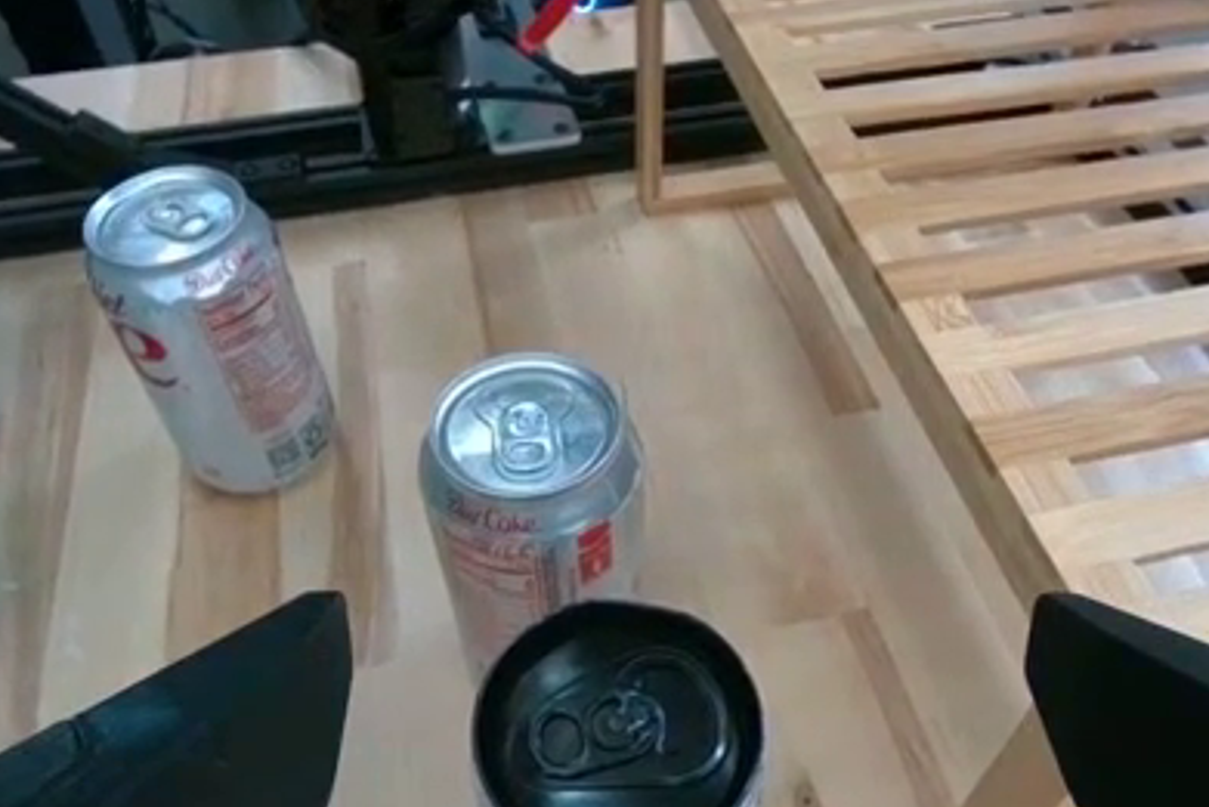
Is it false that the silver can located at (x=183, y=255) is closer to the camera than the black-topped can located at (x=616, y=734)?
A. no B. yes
B
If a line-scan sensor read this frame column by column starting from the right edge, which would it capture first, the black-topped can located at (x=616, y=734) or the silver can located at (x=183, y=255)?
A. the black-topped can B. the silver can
A
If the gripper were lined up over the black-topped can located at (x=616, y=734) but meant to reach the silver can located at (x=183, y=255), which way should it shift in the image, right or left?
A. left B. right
A
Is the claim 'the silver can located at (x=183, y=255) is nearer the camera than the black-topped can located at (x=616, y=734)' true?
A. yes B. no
B
